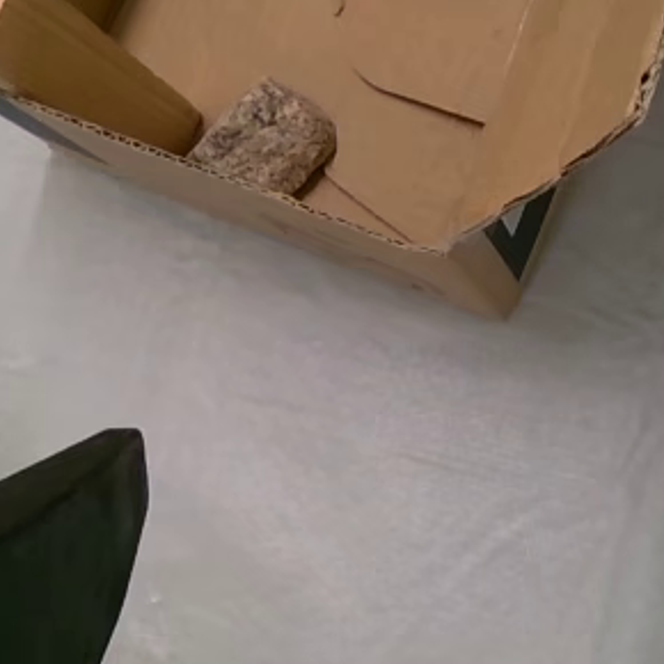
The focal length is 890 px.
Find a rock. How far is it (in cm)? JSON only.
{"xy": [271, 143], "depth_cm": 36.0}
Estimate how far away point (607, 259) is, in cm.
33.6
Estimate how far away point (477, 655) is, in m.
0.317
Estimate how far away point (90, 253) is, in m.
0.400
